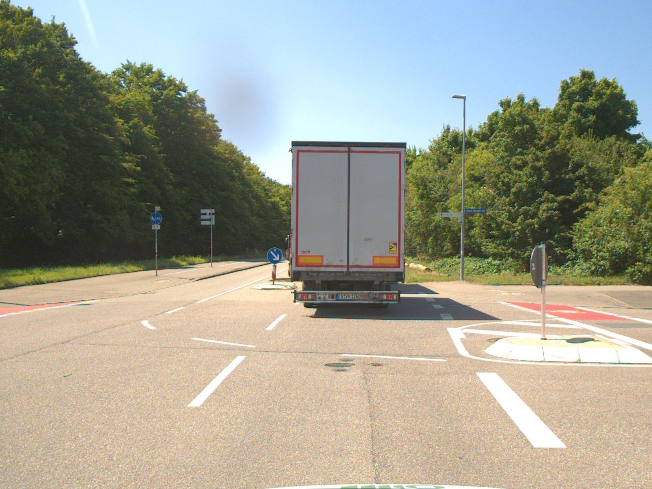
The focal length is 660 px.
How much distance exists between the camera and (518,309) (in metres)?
16.8

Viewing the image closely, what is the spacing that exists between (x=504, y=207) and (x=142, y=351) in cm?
2699

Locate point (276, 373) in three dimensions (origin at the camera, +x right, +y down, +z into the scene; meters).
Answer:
(-0.60, 1.49, 8.08)

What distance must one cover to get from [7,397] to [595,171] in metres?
29.8

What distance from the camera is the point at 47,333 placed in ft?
39.5

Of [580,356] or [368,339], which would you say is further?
[368,339]

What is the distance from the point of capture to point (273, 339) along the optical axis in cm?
1104

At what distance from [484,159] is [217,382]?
1393 inches

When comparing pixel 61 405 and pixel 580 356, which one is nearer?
pixel 61 405

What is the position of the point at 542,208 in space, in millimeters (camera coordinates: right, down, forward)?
(10310, -1615, 30825)

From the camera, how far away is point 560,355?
8673 millimetres

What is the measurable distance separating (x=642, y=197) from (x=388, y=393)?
24.8 metres

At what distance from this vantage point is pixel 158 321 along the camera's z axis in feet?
45.5

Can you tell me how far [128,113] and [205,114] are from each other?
15978 millimetres

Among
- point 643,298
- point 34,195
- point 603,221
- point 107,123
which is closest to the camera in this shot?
point 643,298

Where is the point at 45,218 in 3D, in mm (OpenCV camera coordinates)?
(-16321, -1466, 39175)

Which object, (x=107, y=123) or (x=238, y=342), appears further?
(x=107, y=123)

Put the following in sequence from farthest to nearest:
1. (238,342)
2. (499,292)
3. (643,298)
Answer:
(499,292) > (643,298) > (238,342)

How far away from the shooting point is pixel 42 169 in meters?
39.4

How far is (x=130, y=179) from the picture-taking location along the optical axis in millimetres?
55653

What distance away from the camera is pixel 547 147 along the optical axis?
107 feet

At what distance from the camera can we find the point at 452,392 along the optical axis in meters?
6.84

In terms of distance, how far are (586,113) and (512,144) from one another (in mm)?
8454
